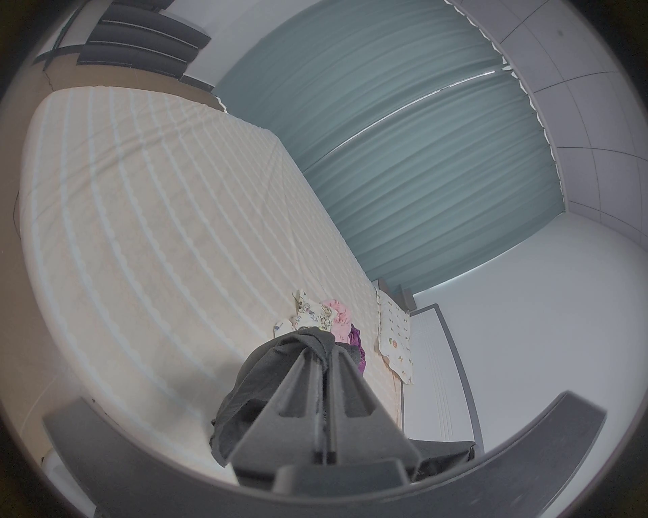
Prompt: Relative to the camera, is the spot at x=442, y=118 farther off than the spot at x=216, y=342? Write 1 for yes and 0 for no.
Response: 1

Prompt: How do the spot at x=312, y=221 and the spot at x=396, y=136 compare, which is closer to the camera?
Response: the spot at x=312, y=221

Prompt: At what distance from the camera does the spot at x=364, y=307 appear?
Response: 109.2 centimetres

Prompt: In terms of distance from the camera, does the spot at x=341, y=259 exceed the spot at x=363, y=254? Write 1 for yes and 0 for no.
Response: 0

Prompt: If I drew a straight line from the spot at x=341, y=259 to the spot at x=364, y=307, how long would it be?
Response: 34.8 centimetres

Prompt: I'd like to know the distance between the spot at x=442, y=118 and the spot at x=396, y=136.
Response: 46.8 centimetres

